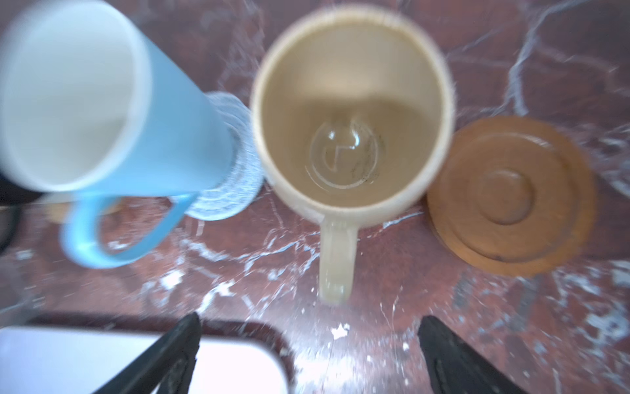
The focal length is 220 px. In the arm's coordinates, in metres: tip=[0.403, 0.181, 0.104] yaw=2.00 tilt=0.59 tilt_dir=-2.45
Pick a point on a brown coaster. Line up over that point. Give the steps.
Brown coaster: pixel (511, 196)
Spot straight below the gripper: (323, 273)
Error right in the image ≈ 0.142 m
Error up in the image ≈ 0.058 m
Image right, in the arm's axes = (cos(yaw), sin(yaw)) = (cos(2.00), sin(2.00)) = (-0.416, 0.909)
Image up, in the arm's axes = (-sin(yaw), cos(yaw)) = (-0.909, -0.416)
Move = error right * image right + error up * image up = 0.142 * (-0.416, 0.909) + 0.058 * (-0.909, -0.416) = (-0.112, 0.105) m
New position = tip + move = (0.403, 0.181) + (-0.112, 0.105) = (0.291, 0.286) m
Length of the move = sqrt((-0.112)^2 + 0.105^2) = 0.154 m
Lined up already (within 0.02 m)? 0.154 >= 0.02, so no
